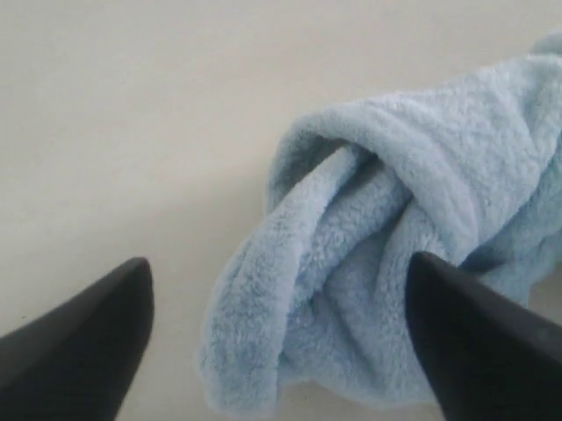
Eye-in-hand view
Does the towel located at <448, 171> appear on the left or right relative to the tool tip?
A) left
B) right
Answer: B
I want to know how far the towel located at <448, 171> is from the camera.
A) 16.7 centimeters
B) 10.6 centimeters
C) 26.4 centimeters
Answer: A
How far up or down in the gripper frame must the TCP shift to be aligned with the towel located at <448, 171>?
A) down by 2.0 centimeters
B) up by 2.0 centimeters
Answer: B
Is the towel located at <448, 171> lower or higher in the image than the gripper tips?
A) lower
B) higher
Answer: B
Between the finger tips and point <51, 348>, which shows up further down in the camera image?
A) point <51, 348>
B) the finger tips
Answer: A
